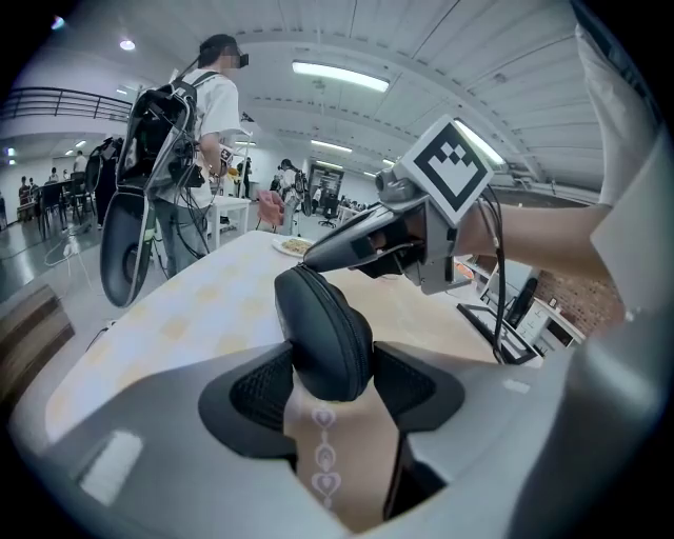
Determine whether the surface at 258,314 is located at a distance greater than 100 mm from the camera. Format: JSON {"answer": true}
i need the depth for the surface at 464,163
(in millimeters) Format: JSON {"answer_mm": 85}
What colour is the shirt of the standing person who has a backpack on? The standing person's shirt is white.
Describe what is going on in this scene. A gripper is holding a dark, rounded zip-up case over a table with a pale checked covering, while a second gripper with a black-and-white square marker reaches towards it. Behind the table, a person in a cap and a large backpack stands in a big indoor hall. More people, tables and chairs can be seen further back.
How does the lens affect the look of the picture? The wide fisheye lens bends straight lines into curves and leaves the corners of the picture dark.
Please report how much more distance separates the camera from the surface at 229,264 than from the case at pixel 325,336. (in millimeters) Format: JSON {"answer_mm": 184}
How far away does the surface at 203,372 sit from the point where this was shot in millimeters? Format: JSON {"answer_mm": 46}
